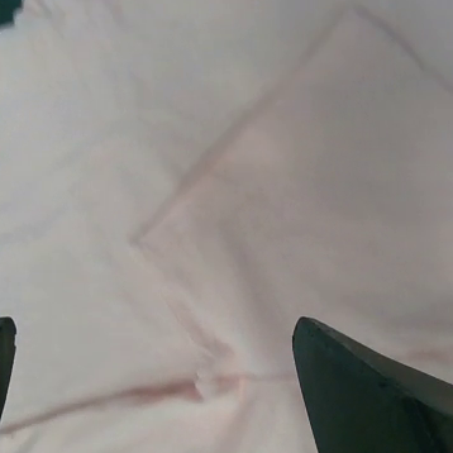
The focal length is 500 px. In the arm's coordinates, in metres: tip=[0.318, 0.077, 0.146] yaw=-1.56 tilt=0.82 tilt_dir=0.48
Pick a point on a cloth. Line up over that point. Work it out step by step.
Cloth: at (39, 199)
Spot straight below the gripper: (266, 266)
Error right in the image ~ -0.153 m
Error up in the image ~ 0.036 m
Image right, in the arm's axes = (cos(yaw), sin(yaw)) = (cos(-1.56), sin(-1.56)) = (0.011, -1.000)
Image up, in the arm's axes = (-sin(yaw), cos(yaw)) = (1.000, 0.011)
Move = error right * image right + error up * image up = -0.153 * (0.011, -1.000) + 0.036 * (1.000, 0.011) = (0.034, 0.153) m
Goal = tip + move = (0.318, 0.077) + (0.034, 0.153) = (0.352, 0.230) m
Distance to move = sqrt(0.034**2 + 0.153**2) = 0.157 m
Already lined up (within 0.02 m)? 0.157 >= 0.02, so no
